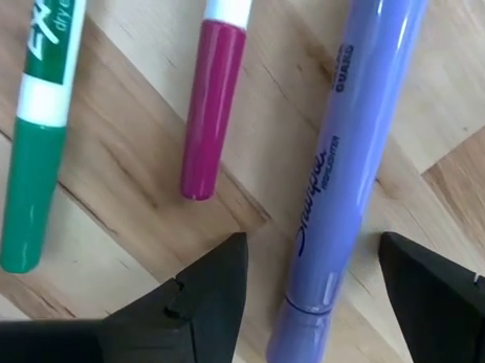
To get to the green marker at column 44, row 152, must the purple marker at column 383, row 20 move right or left in the picture?
Left.
To bring the purple marker at column 383, row 20 over to the green marker at column 44, row 152, does the robot need to move it down or up in the image?
Down.
